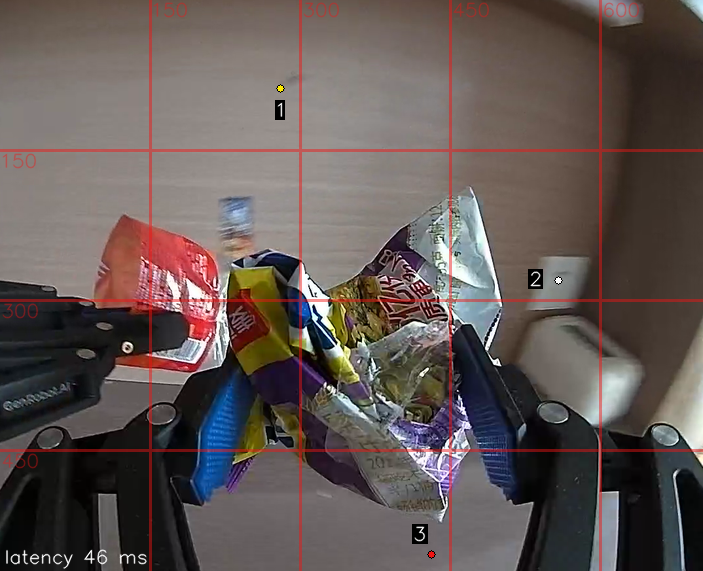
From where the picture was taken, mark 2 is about 21.7 inches away.
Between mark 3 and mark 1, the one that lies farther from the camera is mark 1.
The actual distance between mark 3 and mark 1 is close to 18.1 inches.
